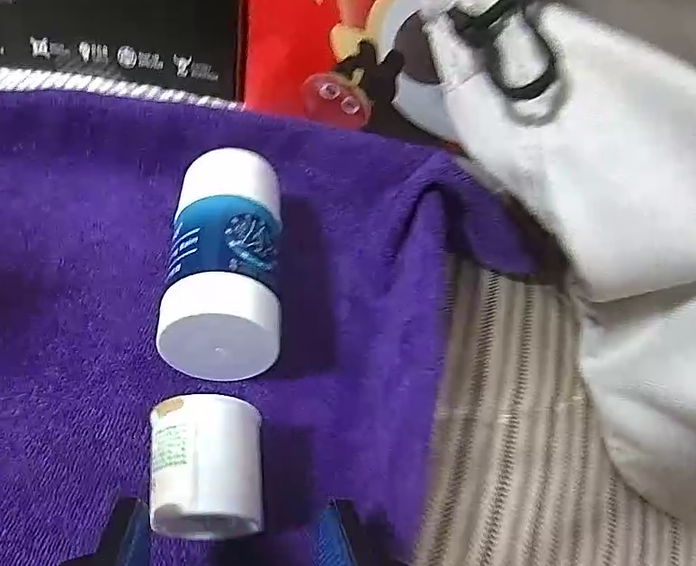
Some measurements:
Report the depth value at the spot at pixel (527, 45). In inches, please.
Its depth is about 5.5 in.

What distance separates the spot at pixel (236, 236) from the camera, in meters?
0.163 m or so.

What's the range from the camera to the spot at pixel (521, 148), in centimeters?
That's 14.7 cm.

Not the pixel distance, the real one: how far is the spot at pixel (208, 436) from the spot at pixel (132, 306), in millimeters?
Looks like 74 mm.

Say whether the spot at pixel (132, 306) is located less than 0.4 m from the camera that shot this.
Yes

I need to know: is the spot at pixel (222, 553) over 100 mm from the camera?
Yes

